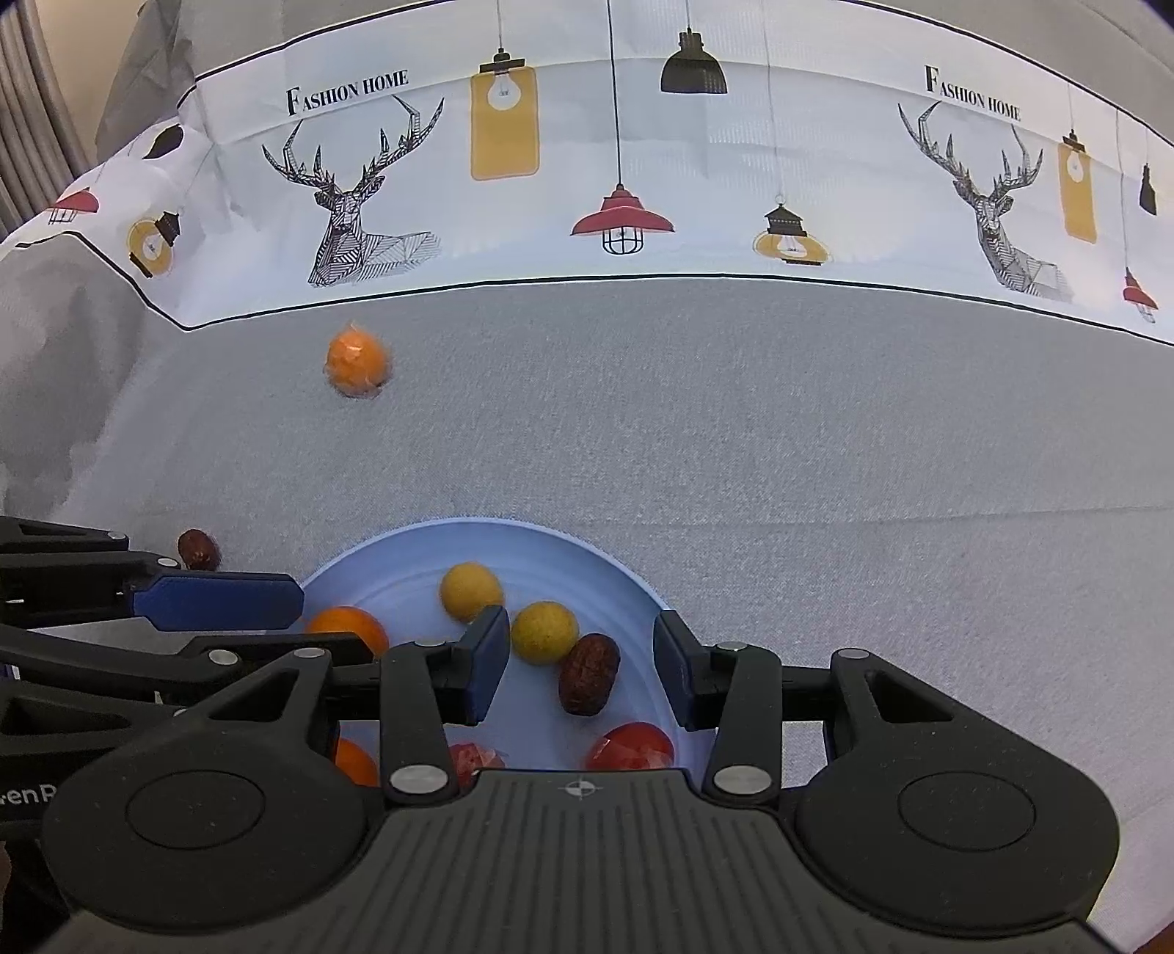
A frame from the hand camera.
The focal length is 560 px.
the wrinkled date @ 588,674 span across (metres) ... 0.02
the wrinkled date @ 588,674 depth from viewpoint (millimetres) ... 190
